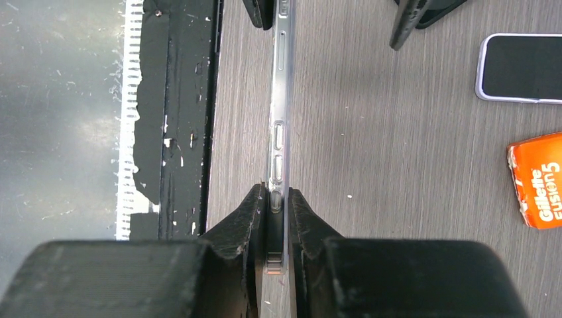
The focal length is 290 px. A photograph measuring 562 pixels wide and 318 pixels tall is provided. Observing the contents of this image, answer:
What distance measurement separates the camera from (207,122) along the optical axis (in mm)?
395

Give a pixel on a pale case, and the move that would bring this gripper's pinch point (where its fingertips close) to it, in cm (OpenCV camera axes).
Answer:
(521, 66), offset (27.9, -12.5, 17.7)

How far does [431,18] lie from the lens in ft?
1.10

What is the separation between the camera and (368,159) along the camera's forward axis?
366 millimetres

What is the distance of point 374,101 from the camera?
1.183 ft

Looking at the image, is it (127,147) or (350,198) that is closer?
(350,198)

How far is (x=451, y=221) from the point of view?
35.6 cm

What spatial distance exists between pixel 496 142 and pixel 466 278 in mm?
394

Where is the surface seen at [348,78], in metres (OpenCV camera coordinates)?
(0.084, -0.103, 0.363)

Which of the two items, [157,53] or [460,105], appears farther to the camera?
[157,53]

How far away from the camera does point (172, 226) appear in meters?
0.41

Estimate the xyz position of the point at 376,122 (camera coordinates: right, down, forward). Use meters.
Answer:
(0.118, -0.048, 0.362)

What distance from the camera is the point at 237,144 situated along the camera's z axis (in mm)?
389

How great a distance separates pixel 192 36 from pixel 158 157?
173 millimetres

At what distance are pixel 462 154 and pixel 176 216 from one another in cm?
38.5

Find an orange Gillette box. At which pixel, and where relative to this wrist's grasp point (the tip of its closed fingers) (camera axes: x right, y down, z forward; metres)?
[537,189], offset (0.292, 0.017, 0.171)

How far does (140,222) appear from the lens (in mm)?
412

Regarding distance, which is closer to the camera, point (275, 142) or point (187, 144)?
point (275, 142)

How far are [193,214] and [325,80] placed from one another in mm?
256
